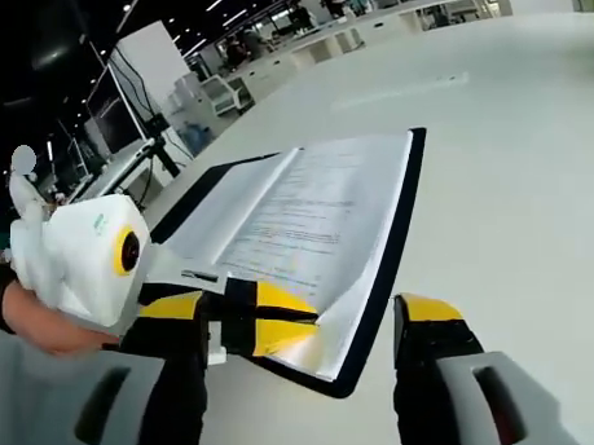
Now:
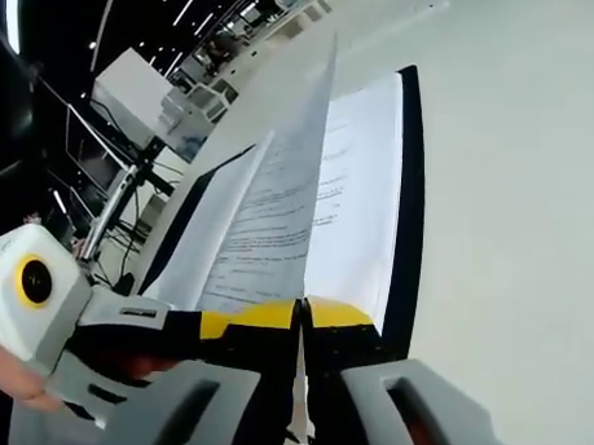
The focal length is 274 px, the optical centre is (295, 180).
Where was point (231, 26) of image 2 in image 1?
[259, 27]
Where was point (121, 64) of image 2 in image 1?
[146, 33]
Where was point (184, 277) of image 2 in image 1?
[197, 246]
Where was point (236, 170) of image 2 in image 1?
[255, 170]
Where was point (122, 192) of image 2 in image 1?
[135, 159]
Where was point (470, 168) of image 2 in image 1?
[443, 216]
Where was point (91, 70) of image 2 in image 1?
[117, 31]
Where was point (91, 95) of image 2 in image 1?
[110, 54]
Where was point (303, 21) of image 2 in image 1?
[332, 46]
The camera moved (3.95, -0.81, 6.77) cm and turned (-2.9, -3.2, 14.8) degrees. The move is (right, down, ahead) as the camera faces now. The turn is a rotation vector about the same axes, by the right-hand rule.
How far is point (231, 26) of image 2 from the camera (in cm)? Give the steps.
Same point in image 1: (259, 27)
Lens distortion: too large to triangulate
Estimated depth ≈ 476.8 cm
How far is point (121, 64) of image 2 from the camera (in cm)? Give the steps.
Same point in image 1: (146, 33)
Lens distortion: too large to triangulate
Estimated depth ≈ 379.5 cm
